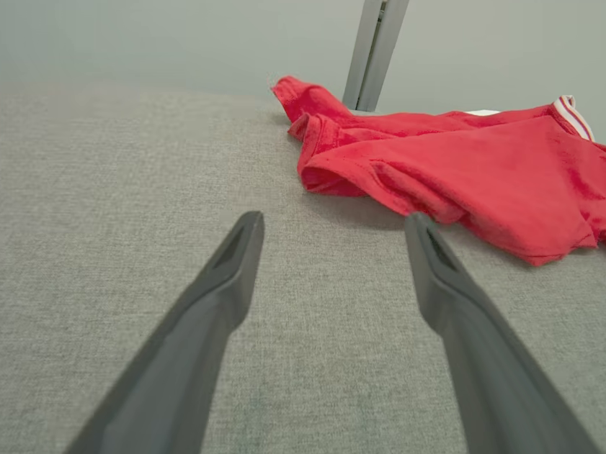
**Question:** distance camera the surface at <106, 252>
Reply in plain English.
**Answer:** In camera coordinates, the surface at <106, 252> has a depth of 207mm.

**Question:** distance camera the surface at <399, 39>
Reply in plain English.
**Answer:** In camera coordinates, the surface at <399, 39> has a depth of 640mm.

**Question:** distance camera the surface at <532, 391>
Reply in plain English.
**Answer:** In camera coordinates, the surface at <532, 391> has a depth of 60mm.

